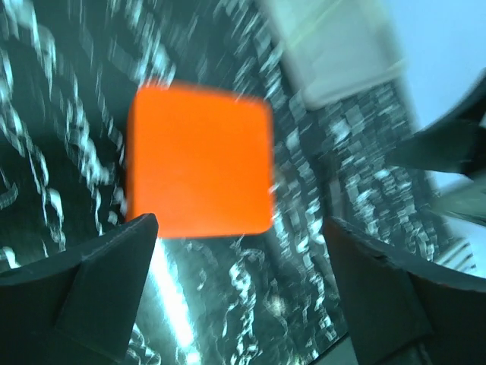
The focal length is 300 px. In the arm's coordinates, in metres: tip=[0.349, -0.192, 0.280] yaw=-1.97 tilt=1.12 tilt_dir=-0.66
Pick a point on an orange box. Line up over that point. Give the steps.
Orange box: at (200, 144)
Where the gripper would land: (142, 232)
Error right in the picture ≈ 0.049 m
Error up in the picture ≈ 0.110 m
Picture right, in the arm's axes = (cos(yaw), sin(yaw)) = (cos(-1.97), sin(-1.97)) = (-0.389, -0.921)
Picture up, in the arm's axes = (-sin(yaw), cos(yaw)) = (0.921, -0.389)
Move = error right * picture right + error up * picture up = 0.049 * (-0.389, -0.921) + 0.110 * (0.921, -0.389) = (0.082, -0.088) m
Goal = tip + move = (0.349, -0.192) + (0.082, -0.088) = (0.431, -0.280) m
Distance to move = sqrt(0.082^2 + (-0.088)^2) = 0.120 m
Lined up before moving (within 0.02 m)? 0.120 >= 0.02, so no
